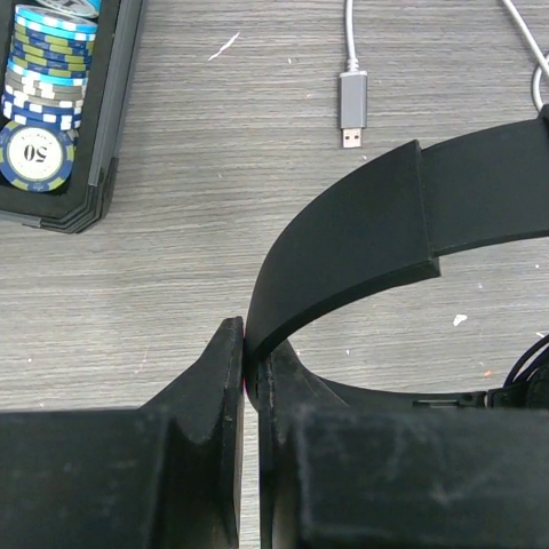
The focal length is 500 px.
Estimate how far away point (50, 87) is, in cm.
24.1
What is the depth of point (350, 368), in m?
0.342
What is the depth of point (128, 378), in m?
0.325
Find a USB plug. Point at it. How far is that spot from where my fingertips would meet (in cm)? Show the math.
Where the fingertips would meet: at (248, 337), depth ≈ 14.9 cm
USB plug: at (352, 80), depth ≈ 31.1 cm
Forward = object depth − fingertip depth = 31.1 − 14.9 = 16.2 cm
Right of the fingertips ≈ 6.3 cm
Down from the fingertips ≈ -14.2 cm
Distance = √(forward² + right² + down²) = √(16.2² + 6.3² + (-14.2)²) = 22.4 cm
